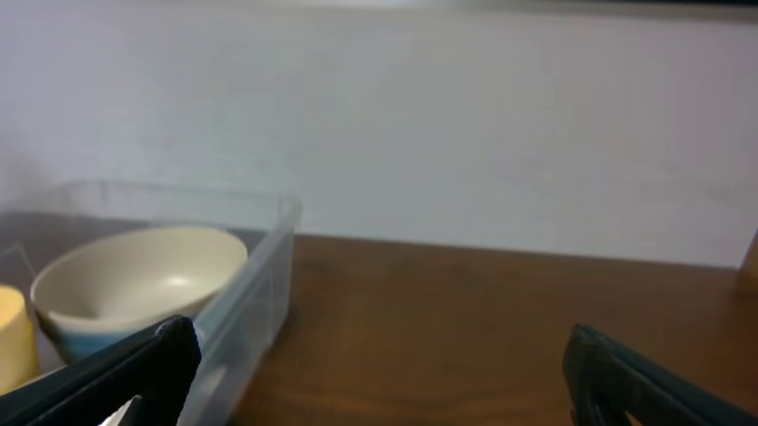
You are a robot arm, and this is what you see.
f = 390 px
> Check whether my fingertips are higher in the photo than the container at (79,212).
No.
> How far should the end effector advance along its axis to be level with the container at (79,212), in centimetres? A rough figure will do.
Something like 30 cm.
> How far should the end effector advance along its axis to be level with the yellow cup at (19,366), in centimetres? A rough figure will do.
Something like 11 cm.
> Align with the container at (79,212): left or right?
I'm going with left.
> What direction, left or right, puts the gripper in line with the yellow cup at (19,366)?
Left, I think.
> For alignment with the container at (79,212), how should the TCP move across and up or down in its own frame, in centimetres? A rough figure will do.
The gripper should go 32 cm left and 10 cm down.
